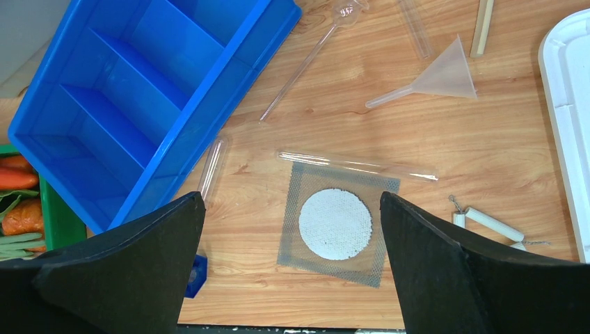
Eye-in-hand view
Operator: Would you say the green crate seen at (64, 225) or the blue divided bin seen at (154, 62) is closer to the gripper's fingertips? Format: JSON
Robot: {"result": "blue divided bin"}
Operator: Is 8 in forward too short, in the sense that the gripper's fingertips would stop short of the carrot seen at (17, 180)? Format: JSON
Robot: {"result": false}
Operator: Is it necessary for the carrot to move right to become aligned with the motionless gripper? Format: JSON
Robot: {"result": true}
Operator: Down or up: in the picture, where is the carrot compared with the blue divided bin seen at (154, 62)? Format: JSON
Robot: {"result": "down"}
